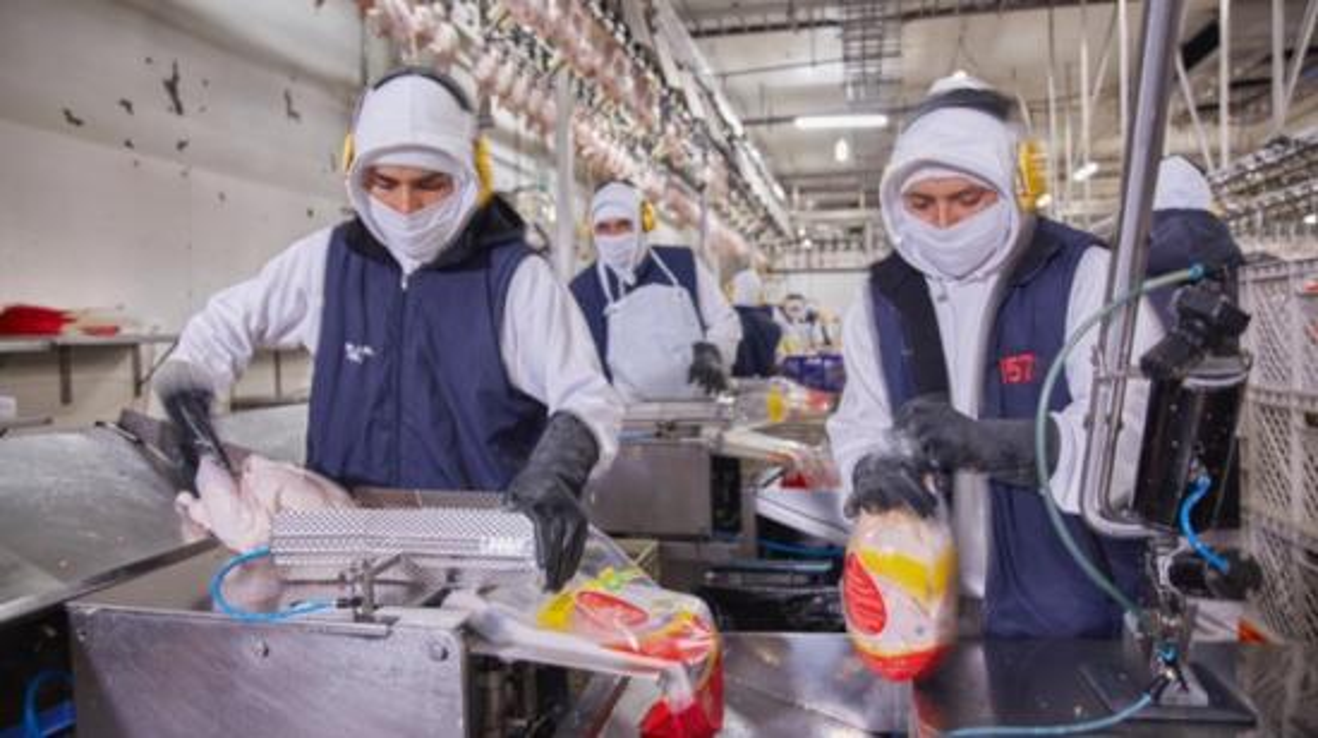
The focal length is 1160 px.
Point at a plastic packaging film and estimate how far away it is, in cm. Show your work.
Location: (899, 593)
Edge pixels: (899, 509), (902, 679)
Size in the image = √((902 − 899)² + (679 − 509)²) = 170 px
True size ≈ 22.6 cm
Distance from the camera = focal length × true size ÷ size in the image = 1160 × 22.6 ÷ 170 = 154.2 cm
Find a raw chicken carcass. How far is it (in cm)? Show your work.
Location: (252, 499)
Edge pixels: (178, 509), (341, 487)
Size in the image = √((341 − 178)² + (509 − 487)²) = 164 px
True size ≈ 24.5 cm
Distance from the camera = focal length × true size ÷ size in the image = 1160 × 24.5 ÷ 164 = 173.3 cm
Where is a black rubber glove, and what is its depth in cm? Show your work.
Location: (557, 497)
Edge pixels: (552, 590), (561, 413)
Size in the image = √((561 − 552)² + (590 − 413)²) = 177 px
True size ≈ 25.4 cm
Distance from the camera = focal length × true size ÷ size in the image = 1160 × 25.4 ÷ 177 = 166.5 cm
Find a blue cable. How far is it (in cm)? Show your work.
Location: (257, 616)
Edge pixels: (212, 578), (327, 609)
Size in the image = √((327 − 212)² + (609 − 578)²) = 119 px
True size ≈ 13.7 cm
Distance from the camera = focal length × true size ÷ size in the image = 1160 × 13.7 ÷ 119 = 133.5 cm
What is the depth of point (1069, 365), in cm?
190.7
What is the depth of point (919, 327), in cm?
204.1
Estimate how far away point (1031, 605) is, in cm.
190.4
